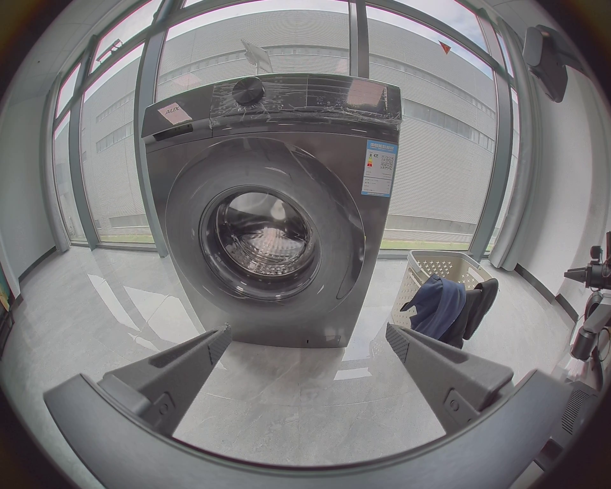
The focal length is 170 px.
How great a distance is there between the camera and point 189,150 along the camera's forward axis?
0.277 metres

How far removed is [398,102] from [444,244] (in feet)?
5.158

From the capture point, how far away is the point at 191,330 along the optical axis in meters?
0.615

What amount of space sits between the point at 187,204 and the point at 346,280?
0.389 m

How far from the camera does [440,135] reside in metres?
0.862

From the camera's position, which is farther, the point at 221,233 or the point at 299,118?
the point at 221,233

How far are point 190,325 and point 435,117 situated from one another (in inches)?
77.53

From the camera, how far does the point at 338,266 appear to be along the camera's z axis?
0.354m

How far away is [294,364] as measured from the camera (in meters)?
0.539

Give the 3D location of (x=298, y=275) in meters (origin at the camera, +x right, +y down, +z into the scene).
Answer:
(-0.015, 0.081, 0.425)

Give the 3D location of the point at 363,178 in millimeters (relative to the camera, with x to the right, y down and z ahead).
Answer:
(116, -130, 304)

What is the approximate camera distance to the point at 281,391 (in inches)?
17.51

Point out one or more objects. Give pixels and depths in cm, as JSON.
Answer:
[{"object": "blue garment", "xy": [438, 306], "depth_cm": 40.2}, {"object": "laundry basket", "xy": [445, 257], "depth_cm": 64.1}, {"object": "washing machine", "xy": [273, 159], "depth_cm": 26.0}]

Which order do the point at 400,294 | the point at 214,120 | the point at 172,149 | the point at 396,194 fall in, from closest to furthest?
the point at 214,120
the point at 172,149
the point at 400,294
the point at 396,194

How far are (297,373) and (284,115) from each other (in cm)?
74.5

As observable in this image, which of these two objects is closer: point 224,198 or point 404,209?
point 224,198

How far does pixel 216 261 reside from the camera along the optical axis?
42.1 centimetres

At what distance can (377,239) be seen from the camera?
367 millimetres
